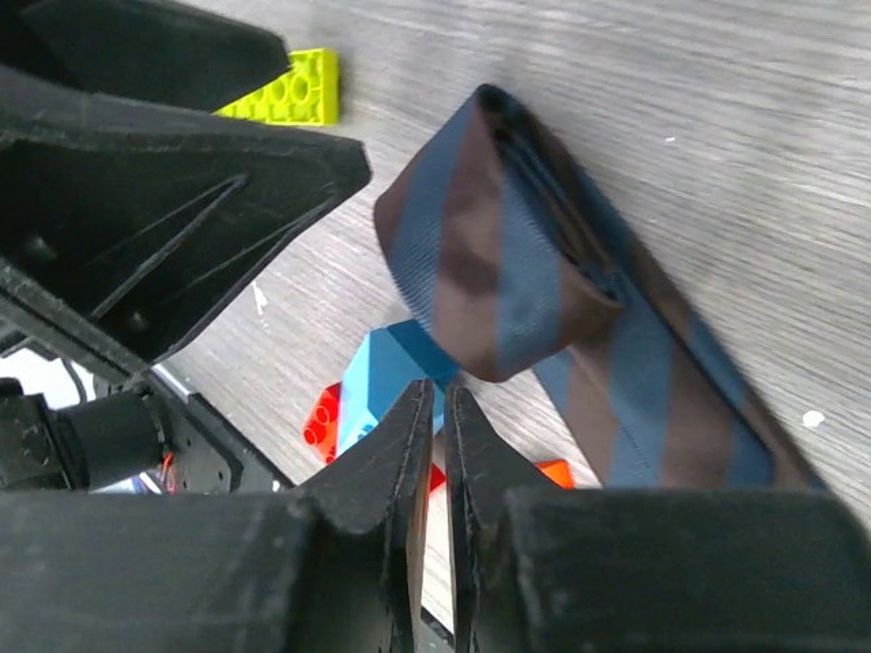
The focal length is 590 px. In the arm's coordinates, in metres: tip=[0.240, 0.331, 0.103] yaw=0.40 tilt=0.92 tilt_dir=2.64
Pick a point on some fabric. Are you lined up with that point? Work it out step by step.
Fabric: pixel (538, 291)
Going straight down, the gripper lands at: (530, 359)
Gap right in the image ≈ 0.006 m
Gap up in the image ≈ 0.024 m
Image right, in the arm's axes = (cos(yaw), sin(yaw)) = (cos(0.40), sin(0.40)) = (0.921, 0.389)
Image up, in the arm's axes = (-sin(yaw), cos(yaw)) = (-0.389, 0.921)
Move = gap right * image right + gap up * image up = 0.006 * (0.921, 0.389) + 0.024 * (-0.389, 0.921) = (-0.004, 0.024) m
Target = tip + move = (0.240, 0.331) + (-0.004, 0.024) = (0.236, 0.355) m
Distance to move = sqrt((-0.004)^2 + 0.024^2) = 0.024 m
Lined up (within 0.02 m)? 0.024 >= 0.02, so no
